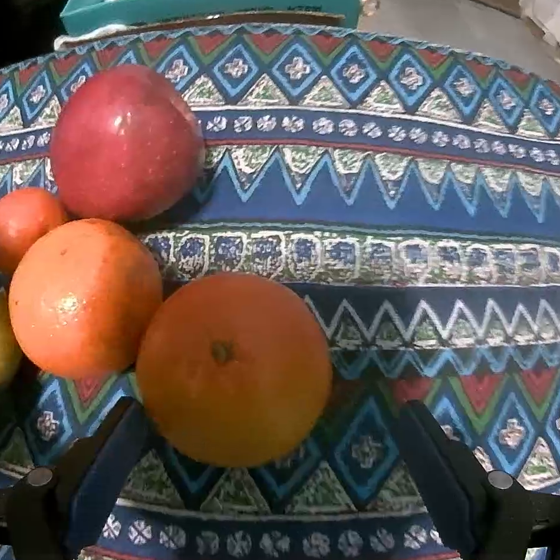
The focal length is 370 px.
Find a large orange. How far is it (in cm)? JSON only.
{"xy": [231, 367], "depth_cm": 9.7}
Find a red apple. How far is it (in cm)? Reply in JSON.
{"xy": [127, 143], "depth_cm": 11.2}
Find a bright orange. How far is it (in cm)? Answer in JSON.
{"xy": [28, 213], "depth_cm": 12.8}
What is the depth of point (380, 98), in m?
0.181
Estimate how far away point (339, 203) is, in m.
0.172
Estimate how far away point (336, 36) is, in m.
0.181
